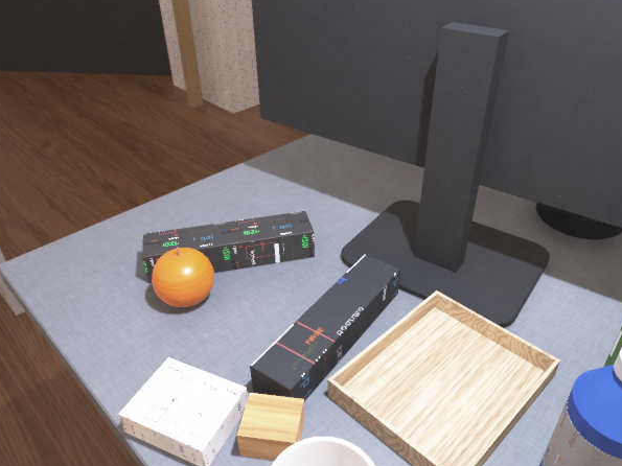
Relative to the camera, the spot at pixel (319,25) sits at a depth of 24in.
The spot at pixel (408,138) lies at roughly 24in from the camera.
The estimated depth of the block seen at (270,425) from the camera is 17in.
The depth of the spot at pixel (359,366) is 20in.
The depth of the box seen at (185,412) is 18in.
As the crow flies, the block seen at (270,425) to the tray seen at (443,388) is 7in.
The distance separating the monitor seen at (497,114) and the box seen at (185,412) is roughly 16in.
